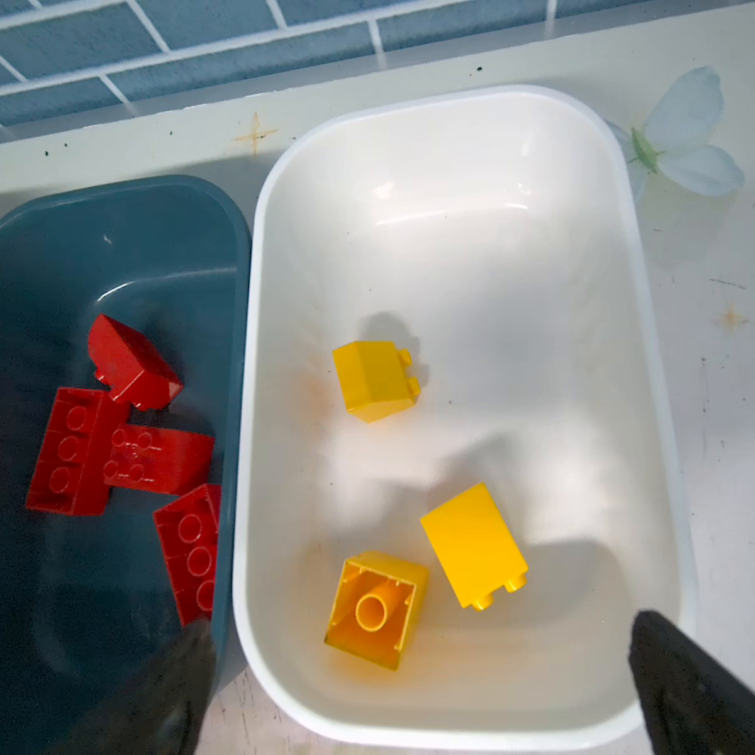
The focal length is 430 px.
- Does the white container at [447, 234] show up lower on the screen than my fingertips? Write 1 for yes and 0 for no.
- 0.
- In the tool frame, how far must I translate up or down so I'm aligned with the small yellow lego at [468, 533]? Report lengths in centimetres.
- The TCP, moving up or down in the gripper's own frame to center on the small yellow lego at [468, 533], needs to go 4.5 cm down.
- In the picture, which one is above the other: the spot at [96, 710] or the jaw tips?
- The jaw tips appear above the spot at [96, 710] in the picture.
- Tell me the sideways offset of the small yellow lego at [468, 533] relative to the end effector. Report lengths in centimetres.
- My estimate is 2.4 cm right.
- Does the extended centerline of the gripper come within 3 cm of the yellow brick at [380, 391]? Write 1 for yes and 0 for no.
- 1
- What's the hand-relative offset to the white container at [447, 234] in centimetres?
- 2.1 cm right, 5.2 cm up and 20.1 cm forward in the gripper frame.
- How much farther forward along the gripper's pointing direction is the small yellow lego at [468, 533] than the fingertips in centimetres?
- The small yellow lego at [468, 533] is 7.6 cm ahead.
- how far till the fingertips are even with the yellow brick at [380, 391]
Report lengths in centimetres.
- 12.6 cm along the approach axis.
